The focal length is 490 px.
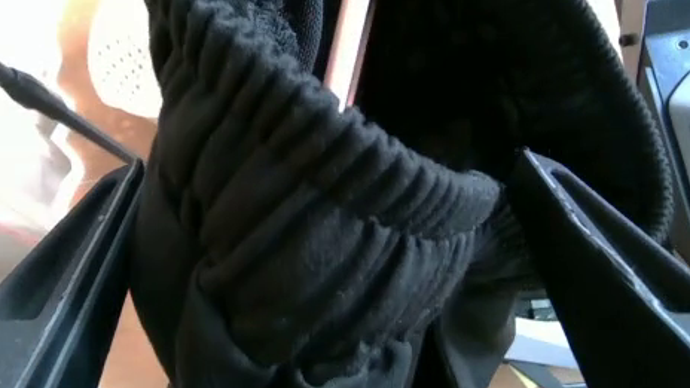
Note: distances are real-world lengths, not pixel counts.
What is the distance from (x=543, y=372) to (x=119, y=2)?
129.6 centimetres

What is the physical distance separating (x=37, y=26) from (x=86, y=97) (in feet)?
0.96

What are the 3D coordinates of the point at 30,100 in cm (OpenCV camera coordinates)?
(-39.3, -11.8, 57.1)

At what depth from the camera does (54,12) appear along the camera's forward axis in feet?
4.87

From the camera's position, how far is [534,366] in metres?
0.94

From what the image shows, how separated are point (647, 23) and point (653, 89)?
5.2 centimetres

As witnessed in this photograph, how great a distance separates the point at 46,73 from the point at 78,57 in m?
0.11

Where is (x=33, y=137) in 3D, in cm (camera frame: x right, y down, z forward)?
(-89.4, -16.3, 131.1)

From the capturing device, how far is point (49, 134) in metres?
1.38

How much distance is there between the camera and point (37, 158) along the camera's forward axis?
4.338 feet

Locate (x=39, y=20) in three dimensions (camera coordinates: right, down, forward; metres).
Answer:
(-0.964, -0.552, 1.443)

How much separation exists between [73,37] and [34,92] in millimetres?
1067

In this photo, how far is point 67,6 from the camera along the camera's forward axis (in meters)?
1.49

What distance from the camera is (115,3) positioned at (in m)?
1.20

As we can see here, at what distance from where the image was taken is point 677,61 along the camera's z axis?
0.39 meters

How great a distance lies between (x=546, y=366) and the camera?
0.94 metres

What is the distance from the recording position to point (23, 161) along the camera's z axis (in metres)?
1.25
